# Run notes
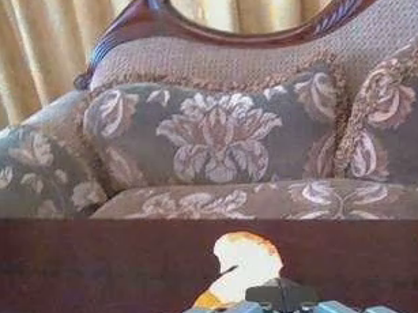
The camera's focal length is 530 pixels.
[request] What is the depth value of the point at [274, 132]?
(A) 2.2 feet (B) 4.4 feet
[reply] B
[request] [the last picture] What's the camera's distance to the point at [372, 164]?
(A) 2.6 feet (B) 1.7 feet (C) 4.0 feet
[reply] C
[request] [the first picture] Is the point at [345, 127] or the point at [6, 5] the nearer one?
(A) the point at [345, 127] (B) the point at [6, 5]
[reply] A
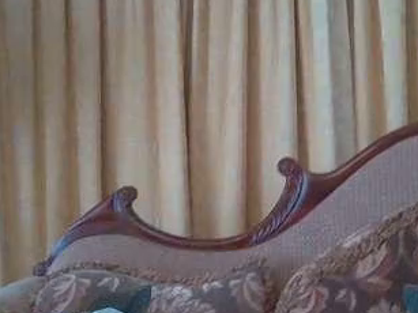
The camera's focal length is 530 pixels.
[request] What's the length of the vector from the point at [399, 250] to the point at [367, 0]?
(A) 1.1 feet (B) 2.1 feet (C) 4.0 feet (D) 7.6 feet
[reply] C
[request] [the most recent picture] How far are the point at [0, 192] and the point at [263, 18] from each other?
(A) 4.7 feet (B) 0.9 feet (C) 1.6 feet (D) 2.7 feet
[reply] A
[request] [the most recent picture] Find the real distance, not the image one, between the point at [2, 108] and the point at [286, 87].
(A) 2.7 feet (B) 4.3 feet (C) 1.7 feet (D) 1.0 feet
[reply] B
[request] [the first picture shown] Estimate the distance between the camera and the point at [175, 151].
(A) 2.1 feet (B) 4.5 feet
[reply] B
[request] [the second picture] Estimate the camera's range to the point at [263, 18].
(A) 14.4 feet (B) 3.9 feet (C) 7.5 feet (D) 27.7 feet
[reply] C
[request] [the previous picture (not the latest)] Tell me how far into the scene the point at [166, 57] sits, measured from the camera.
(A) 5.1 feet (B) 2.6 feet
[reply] A
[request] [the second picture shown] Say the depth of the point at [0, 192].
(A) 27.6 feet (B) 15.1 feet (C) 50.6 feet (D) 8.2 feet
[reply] D
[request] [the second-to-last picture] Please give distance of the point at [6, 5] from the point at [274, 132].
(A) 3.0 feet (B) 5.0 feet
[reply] B
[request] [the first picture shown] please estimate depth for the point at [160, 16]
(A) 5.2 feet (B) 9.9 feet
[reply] A
